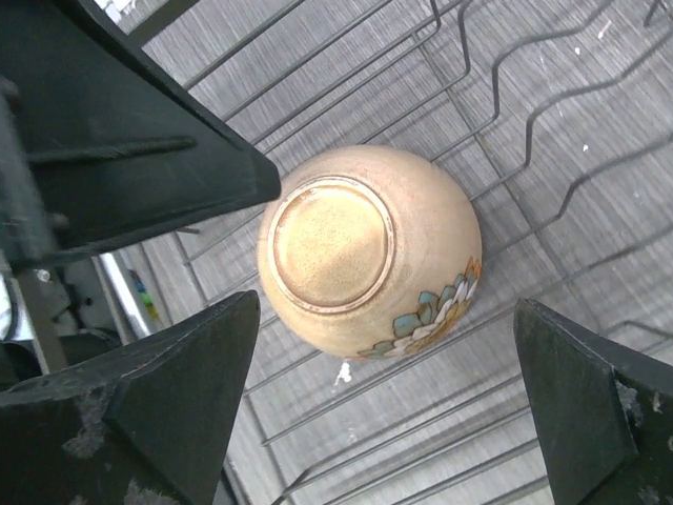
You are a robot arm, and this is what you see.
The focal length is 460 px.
### Along the gripper's pointing direction, how far is the fingertip plane from the bowl at x=368, y=247?
3 centimetres

